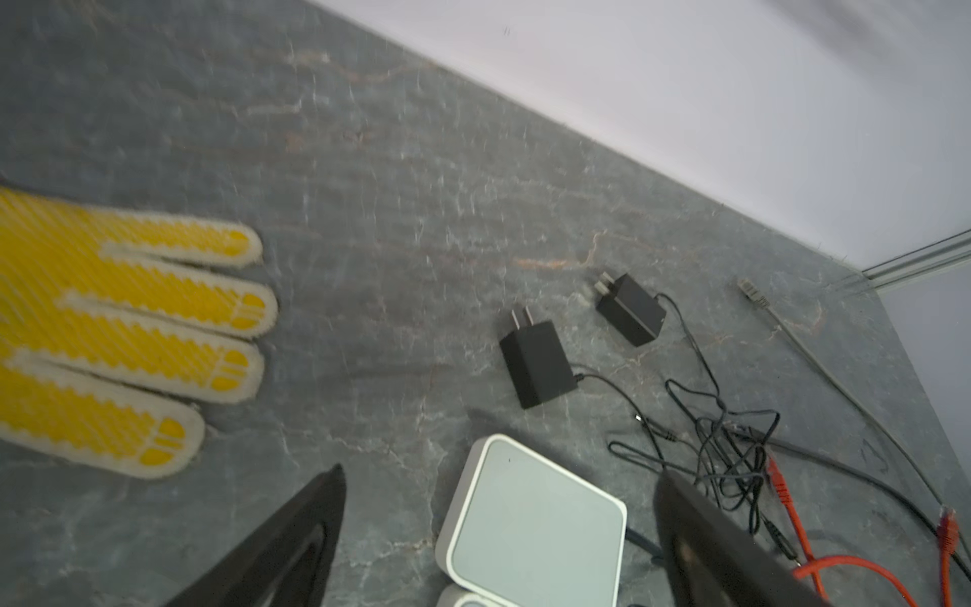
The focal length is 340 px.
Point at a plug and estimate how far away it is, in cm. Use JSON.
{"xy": [534, 355], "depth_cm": 22.9}
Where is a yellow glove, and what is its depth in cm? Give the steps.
Position in the image: (113, 317)
Edges: (105, 468), (144, 213)
Size in the image = √((144 - 105)² + (468 - 213)²) = 258 px
True size ≈ 12.0 cm
Distance = focal length · true size / size in the image = 340 · 12.0 / 258 = 15.8 cm
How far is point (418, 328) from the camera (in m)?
0.231
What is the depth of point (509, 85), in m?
0.375
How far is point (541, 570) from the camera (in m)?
0.183
